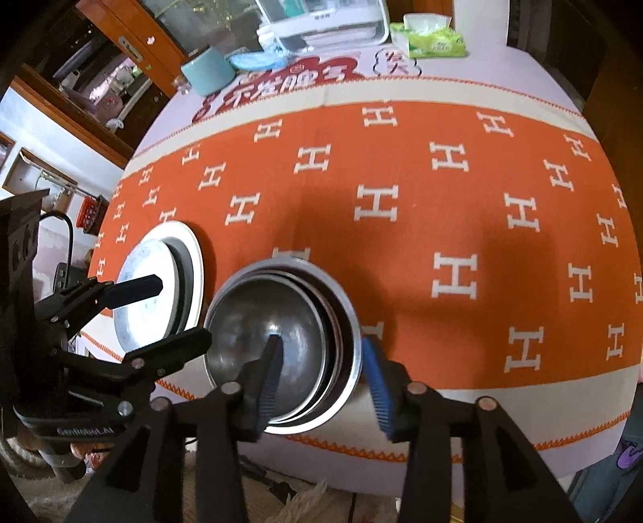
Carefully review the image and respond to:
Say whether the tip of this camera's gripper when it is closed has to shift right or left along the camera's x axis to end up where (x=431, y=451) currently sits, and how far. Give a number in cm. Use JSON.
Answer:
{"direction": "right", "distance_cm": 2.7}

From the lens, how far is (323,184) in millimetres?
274

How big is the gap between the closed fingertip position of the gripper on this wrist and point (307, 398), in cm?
4.9

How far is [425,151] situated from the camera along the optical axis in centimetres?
24.9

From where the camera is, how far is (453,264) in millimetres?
212

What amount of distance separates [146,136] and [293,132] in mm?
588

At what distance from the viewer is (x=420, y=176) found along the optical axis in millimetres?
243

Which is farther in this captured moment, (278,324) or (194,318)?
(194,318)

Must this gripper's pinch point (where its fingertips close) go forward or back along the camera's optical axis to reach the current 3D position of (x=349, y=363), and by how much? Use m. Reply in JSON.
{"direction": "forward", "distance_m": 0.036}

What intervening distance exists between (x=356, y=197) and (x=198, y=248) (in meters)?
0.20

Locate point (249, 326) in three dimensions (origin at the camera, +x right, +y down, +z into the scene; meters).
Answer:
(-0.057, 0.038, 0.181)

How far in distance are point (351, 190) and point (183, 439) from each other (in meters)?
0.27

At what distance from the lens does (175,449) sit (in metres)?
0.05

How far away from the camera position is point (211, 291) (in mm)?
280

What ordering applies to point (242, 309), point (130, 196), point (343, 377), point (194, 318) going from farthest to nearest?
point (130, 196), point (194, 318), point (242, 309), point (343, 377)

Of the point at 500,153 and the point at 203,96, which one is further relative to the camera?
the point at 203,96

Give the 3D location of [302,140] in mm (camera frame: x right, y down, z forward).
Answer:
(-28, -191, 304)

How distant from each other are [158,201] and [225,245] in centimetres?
22.9

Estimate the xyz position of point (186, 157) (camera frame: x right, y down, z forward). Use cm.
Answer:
(-26.5, -23.1, 38.3)

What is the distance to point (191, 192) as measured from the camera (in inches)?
13.57

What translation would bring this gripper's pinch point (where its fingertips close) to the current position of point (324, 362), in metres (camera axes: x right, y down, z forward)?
(0.000, 0.018, 0.021)

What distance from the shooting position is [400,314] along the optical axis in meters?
0.22

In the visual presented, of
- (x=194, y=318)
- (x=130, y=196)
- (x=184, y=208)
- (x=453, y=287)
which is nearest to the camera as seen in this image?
(x=453, y=287)

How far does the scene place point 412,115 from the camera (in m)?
0.27

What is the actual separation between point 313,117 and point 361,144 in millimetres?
103

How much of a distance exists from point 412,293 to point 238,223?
0.22 metres
